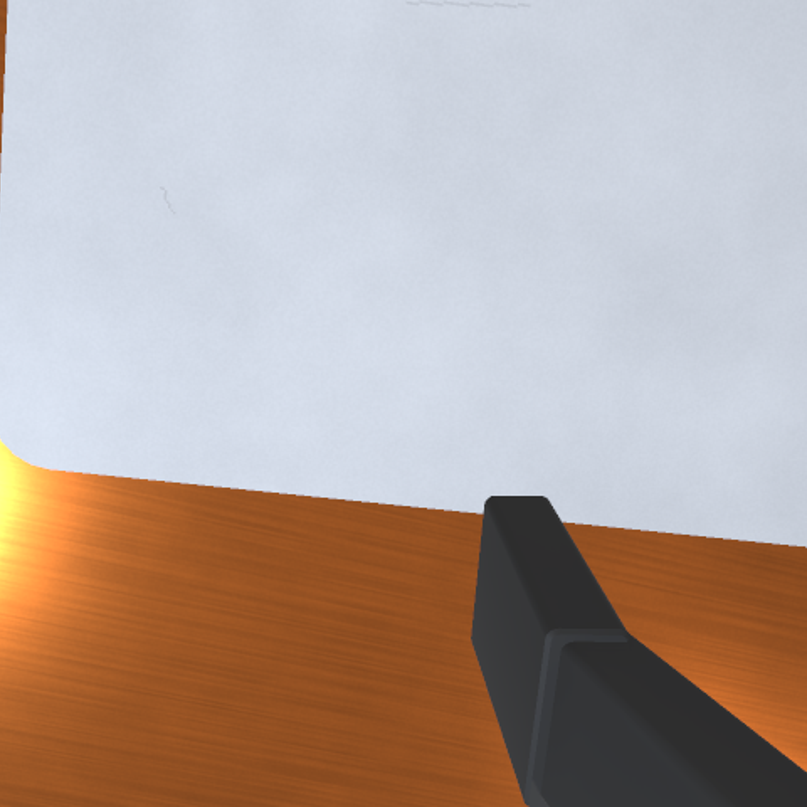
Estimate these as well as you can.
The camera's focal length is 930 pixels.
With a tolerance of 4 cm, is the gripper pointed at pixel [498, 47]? No
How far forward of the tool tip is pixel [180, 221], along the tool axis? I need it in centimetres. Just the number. 8.5
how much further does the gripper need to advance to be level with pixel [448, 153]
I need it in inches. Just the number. 3.5
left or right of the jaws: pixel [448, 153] right
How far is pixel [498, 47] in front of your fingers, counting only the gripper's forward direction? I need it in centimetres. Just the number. 9.1
